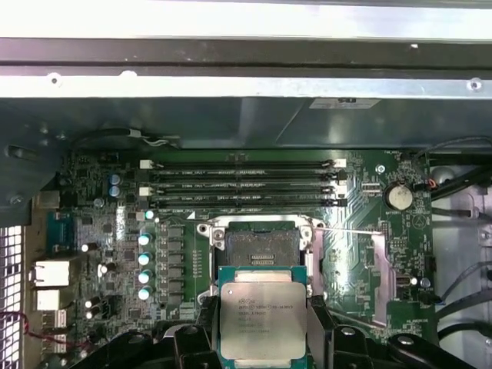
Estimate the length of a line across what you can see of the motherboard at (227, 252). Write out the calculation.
Actual size ≈ 30.4 cm
Edges: (47, 256), (431, 249)
Size in pixels = √((431 - 47)² + (256 - 249)²) = 384 px
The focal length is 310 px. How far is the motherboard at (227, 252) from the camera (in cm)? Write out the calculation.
Distance = focal length · actual size / size in pixels = 310 · 30.4 / 384 = 24.5 cm
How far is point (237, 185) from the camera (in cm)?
24.5
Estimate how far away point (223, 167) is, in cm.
24.5
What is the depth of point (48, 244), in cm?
22.6
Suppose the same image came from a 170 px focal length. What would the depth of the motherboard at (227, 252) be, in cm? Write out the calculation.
Distance = focal length · actual size / size in pixels = 170 · 30.4 / 384 = 13.5 cm
